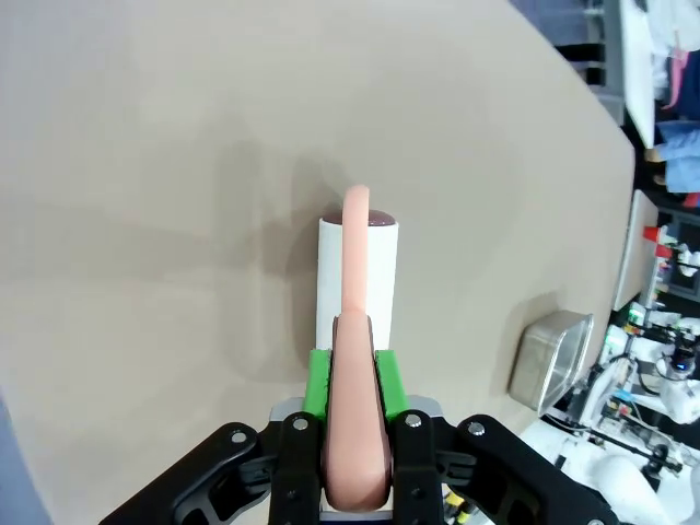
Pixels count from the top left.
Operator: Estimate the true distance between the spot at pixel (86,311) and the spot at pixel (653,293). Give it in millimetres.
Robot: 4517 mm
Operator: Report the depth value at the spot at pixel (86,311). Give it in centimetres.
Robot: 15.7 cm
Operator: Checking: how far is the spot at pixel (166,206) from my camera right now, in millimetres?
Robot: 173 mm
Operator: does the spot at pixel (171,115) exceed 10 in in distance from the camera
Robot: no
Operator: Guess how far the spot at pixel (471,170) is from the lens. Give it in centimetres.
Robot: 32.6 cm
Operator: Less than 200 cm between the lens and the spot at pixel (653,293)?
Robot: no
